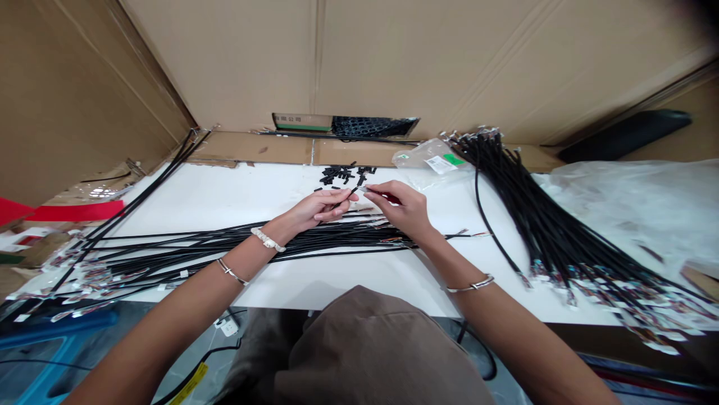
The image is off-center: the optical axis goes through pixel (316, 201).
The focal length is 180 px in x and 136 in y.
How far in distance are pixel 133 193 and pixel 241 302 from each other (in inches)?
13.94

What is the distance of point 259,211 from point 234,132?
0.374 m

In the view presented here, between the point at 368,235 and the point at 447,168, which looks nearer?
the point at 368,235

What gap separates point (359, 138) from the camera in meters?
0.540

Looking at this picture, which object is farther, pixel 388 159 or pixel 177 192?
pixel 388 159

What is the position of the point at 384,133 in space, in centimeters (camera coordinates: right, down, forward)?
(20.9, -27.7, 54.1)

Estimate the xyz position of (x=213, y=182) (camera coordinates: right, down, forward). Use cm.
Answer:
(-23.1, -5.4, 39.1)

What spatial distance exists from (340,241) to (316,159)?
0.972ft

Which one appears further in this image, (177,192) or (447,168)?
(447,168)

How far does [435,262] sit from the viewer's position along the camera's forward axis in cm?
25.3

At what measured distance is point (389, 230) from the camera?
29.6 cm

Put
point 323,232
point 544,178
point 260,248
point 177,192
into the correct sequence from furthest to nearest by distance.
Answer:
1. point 544,178
2. point 177,192
3. point 323,232
4. point 260,248

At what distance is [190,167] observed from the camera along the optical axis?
423 mm

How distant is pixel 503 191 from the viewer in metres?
0.390

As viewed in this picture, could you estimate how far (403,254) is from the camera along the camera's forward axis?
29.4cm

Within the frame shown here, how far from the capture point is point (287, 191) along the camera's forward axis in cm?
38.4

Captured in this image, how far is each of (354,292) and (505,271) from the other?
0.276 meters

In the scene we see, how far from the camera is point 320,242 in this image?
29.2cm

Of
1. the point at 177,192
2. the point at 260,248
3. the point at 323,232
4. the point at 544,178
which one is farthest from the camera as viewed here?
the point at 544,178

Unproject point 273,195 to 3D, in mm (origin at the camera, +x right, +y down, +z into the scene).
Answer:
(-91, -14, 373)

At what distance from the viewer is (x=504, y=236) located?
0.326 meters

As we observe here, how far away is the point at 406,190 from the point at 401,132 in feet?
1.406

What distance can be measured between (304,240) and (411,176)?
1.074 feet
